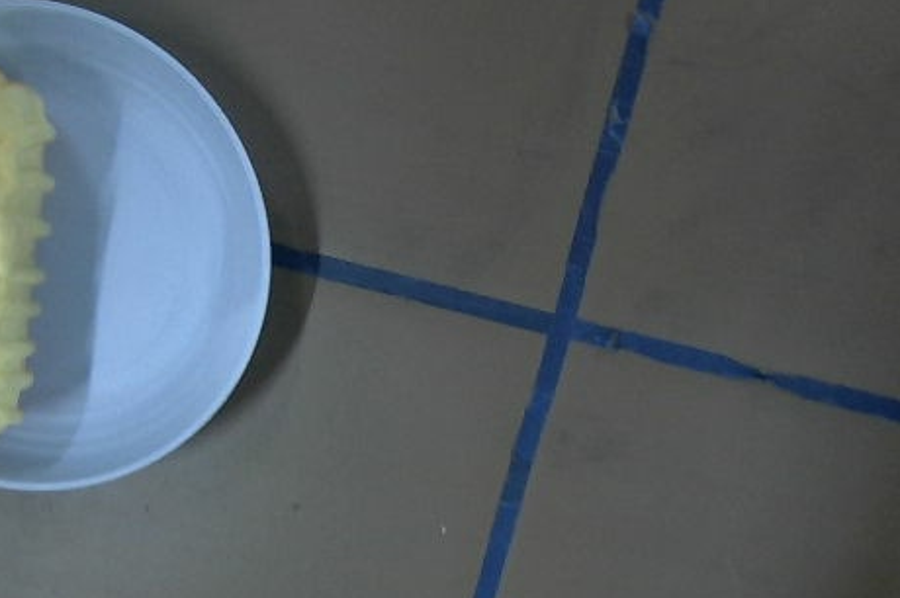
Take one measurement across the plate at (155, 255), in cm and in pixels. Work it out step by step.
Physical size ≈ 19.7 cm
Edge pixels: (52, 2), (52, 489)
Apparent size = 489 − 2 = 487 px
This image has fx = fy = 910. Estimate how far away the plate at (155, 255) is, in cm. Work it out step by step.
Distance = focal length × physical size / apparent size = 910 × 19.7 / 487 = 36.8 cm
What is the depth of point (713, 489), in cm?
40.6
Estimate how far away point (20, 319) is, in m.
0.36
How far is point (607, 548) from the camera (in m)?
0.41
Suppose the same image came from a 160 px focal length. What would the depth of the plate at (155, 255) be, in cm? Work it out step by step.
Distance = focal length × physical size / apparent size = 160 × 19.7 / 487 = 6.5 cm
